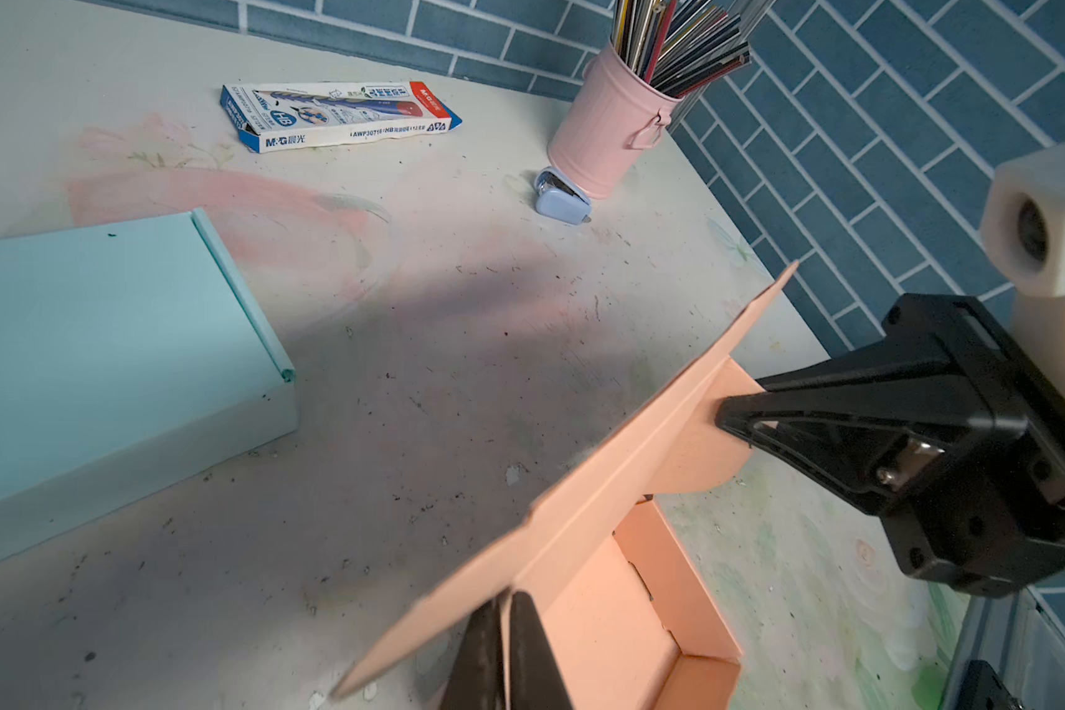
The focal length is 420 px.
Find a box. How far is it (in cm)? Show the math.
Position in the image: (108, 369)
Endpoints: (68, 230), (110, 511)
Apparent span = √((110 − 68)² + (511 − 230)²) = 284 px
Actual span ≈ 11.8 cm
Depth = focal length × actual span / apparent span = 420 × 11.8 / 284 = 17.5 cm
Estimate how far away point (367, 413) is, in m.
0.253
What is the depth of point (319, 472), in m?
0.227
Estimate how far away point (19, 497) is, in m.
0.144
